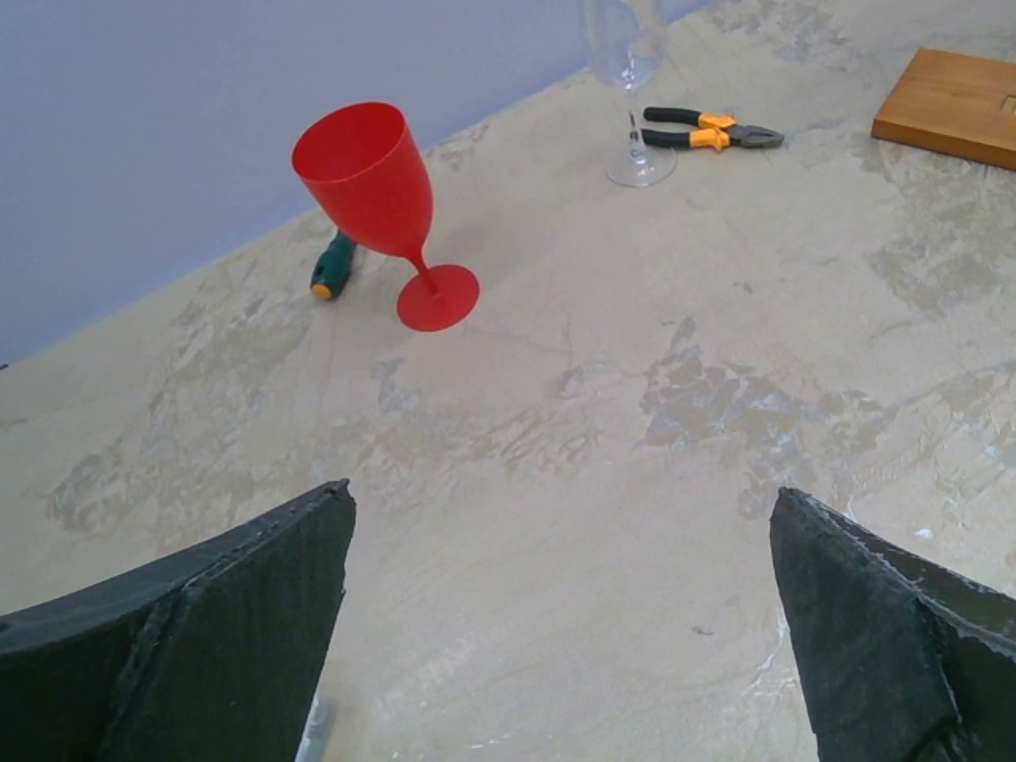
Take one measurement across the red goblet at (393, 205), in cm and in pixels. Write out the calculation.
True size ≈ 18.3 cm
Edge pixels: (329, 115), (469, 311)
Size in the image = √((469 − 329)² + (311 − 115)²) = 241 px
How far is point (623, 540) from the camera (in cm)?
44.6
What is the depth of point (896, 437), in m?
0.456
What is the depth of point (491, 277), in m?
0.599
